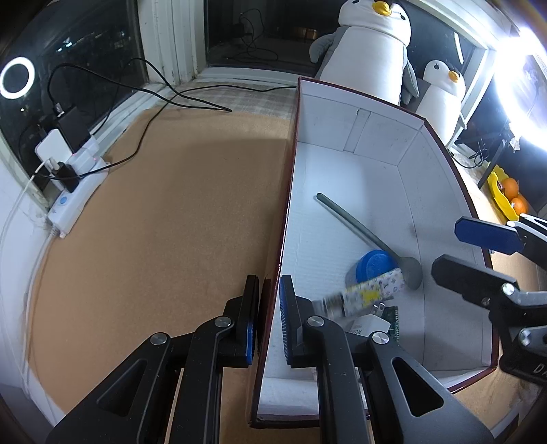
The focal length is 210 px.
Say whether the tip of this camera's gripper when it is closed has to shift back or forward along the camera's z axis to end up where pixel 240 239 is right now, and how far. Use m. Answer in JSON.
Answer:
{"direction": "forward", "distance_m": 0.078}

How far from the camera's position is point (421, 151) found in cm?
22.4

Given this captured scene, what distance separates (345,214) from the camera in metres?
0.229

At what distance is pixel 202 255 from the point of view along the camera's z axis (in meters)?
0.197

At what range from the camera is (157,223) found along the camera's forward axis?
21.0 cm

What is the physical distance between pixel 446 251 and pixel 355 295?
0.391ft

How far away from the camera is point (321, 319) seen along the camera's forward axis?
78 mm

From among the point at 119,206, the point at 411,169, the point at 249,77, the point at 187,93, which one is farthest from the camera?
the point at 249,77

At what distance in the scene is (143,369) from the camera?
51 millimetres

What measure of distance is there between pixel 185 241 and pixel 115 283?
93mm

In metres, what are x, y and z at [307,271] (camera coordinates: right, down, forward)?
(0.036, 0.043, 0.196)

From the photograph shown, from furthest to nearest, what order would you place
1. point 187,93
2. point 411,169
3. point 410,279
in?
point 187,93
point 411,169
point 410,279

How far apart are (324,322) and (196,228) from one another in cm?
17.1

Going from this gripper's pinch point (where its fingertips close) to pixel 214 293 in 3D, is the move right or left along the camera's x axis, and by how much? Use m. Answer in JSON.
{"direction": "left", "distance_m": 0.050}

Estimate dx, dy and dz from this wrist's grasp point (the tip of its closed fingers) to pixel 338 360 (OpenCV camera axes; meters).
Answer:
(0.023, 0.009, -0.074)

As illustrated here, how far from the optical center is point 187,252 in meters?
0.197

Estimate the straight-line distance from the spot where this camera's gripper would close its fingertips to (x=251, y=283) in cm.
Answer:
2.9

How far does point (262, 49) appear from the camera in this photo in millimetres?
486

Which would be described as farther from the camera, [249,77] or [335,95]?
[249,77]

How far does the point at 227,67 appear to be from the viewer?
1.358 ft

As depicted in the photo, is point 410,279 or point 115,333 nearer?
point 115,333

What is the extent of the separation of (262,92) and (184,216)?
1.092ft

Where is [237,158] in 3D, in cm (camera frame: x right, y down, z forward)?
(-4.4, -9.0, 26.6)

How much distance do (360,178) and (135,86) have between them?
1.693 feet

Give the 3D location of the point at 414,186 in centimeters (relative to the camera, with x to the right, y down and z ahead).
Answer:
(20.5, -5.8, 24.2)

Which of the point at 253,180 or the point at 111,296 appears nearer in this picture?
the point at 111,296

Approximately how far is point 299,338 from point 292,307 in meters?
0.018
